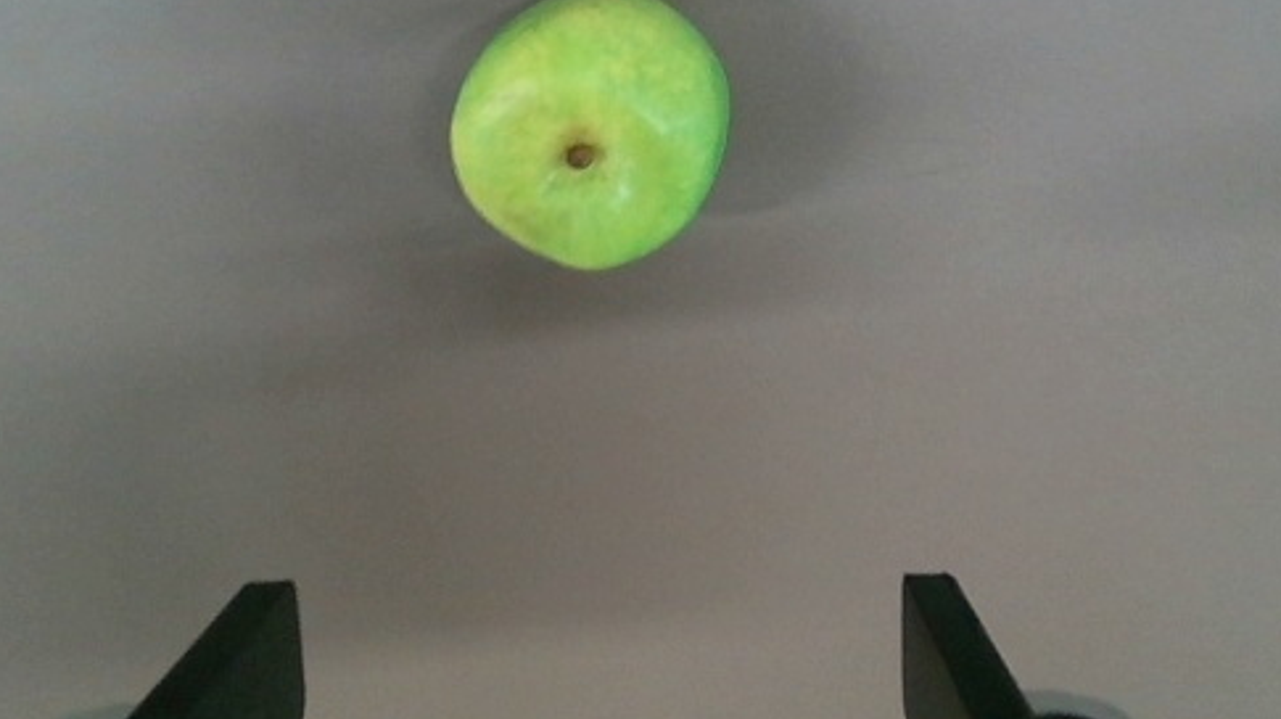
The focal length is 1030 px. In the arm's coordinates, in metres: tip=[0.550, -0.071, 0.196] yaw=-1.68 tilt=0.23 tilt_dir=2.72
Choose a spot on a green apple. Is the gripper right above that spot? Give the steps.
Green apple: pixel (590, 120)
Going straight down, the gripper lands at: (671, 209)
Gap right in the image: about -0.018 m
Gap up in the image: about 0.045 m
Image right, in the arm's axes = (cos(yaw), sin(yaw)) = (cos(-1.68), sin(-1.68)) = (-0.109, -0.994)
Image up, in the arm's axes = (-sin(yaw), cos(yaw)) = (0.994, -0.109)
Move = gap right * image right + gap up * image up = -0.018 * (-0.109, -0.994) + 0.045 * (0.994, -0.109) = (0.047, 0.013) m
Target = tip + move = (0.550, -0.071) + (0.047, 0.013) = (0.597, -0.058) m
Length of the move = sqrt(0.047^2 + 0.013^2) = 0.049 m
Lined up (within 0.02 m)? 0.049 >= 0.02, so no
